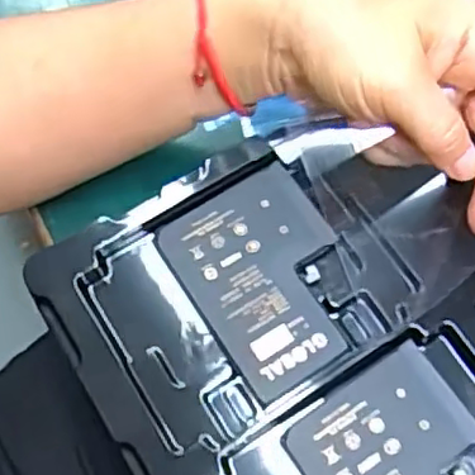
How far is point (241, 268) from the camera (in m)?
0.33
